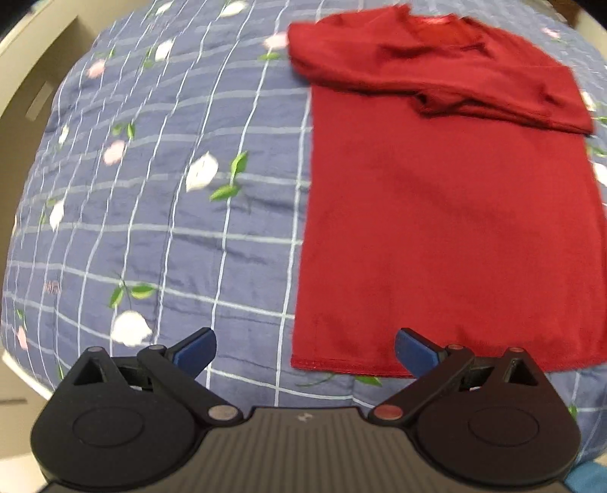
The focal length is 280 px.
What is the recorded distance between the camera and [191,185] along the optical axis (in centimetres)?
28.9

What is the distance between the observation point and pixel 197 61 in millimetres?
348

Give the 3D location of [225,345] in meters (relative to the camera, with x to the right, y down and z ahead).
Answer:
(-0.073, 0.076, 0.247)

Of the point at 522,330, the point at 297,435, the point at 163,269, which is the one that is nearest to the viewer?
the point at 297,435

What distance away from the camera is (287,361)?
0.772 ft

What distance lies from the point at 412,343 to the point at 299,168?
208 millimetres

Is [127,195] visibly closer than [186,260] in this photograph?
No

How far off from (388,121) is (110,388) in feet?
0.993

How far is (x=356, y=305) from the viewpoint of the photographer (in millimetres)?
222

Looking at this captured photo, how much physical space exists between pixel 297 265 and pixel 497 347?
0.193 metres

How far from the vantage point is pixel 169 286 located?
10.63 inches

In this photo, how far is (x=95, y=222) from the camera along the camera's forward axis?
31.3 centimetres

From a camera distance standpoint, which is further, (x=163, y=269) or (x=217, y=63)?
(x=217, y=63)

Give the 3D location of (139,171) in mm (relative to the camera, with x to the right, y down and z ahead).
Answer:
(-219, -122, 314)

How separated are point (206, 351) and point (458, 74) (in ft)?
1.271

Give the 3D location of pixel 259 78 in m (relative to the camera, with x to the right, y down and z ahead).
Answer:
(-0.060, -0.245, 0.313)

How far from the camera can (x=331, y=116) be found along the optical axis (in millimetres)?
268

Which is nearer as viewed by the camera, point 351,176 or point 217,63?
point 351,176

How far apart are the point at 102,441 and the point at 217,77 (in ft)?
1.409

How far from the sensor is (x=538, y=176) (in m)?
0.214

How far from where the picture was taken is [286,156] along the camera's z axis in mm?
275

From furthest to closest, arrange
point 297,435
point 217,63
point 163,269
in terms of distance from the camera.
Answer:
point 217,63
point 163,269
point 297,435

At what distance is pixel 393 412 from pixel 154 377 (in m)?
0.069
